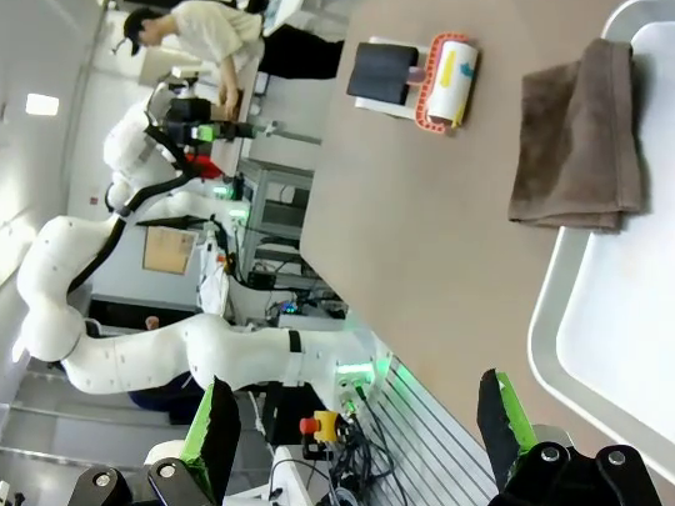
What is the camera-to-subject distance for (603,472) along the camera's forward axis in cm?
8.0

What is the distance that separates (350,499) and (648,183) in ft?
2.685

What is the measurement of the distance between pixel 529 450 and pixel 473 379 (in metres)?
0.423

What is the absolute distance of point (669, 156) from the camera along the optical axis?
0.977ft

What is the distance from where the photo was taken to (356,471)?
88.1 cm

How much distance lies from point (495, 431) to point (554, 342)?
0.319 metres

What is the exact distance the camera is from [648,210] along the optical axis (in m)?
0.314

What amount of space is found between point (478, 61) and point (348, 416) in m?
0.733

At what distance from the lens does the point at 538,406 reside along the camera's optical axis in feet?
1.273

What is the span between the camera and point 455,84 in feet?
1.724

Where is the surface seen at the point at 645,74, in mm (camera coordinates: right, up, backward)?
(268, 155, -310)

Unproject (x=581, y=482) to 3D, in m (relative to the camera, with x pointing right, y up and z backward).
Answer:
(0.055, -0.051, -0.082)

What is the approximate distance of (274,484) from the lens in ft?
3.387

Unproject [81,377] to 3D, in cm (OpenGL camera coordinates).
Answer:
(-48.3, -23.7, -74.7)

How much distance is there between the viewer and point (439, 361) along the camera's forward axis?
555 mm

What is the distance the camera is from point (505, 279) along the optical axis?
1.504 feet
